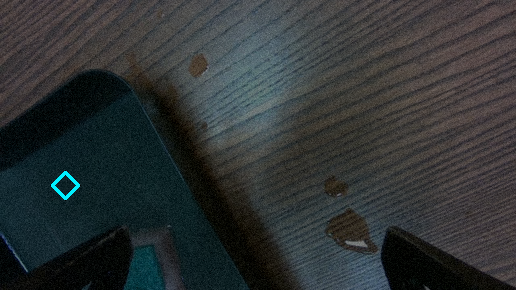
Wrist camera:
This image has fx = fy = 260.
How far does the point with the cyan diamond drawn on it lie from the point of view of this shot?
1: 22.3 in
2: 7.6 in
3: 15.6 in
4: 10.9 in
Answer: 2: 7.6 in
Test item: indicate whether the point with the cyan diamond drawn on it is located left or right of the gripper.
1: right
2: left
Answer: 2: left
